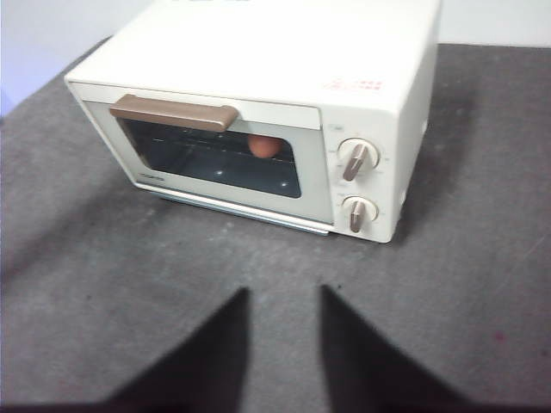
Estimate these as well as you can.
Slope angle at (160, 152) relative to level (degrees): 87
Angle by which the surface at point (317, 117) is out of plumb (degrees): 0
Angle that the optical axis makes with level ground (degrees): 48
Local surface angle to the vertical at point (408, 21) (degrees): 89
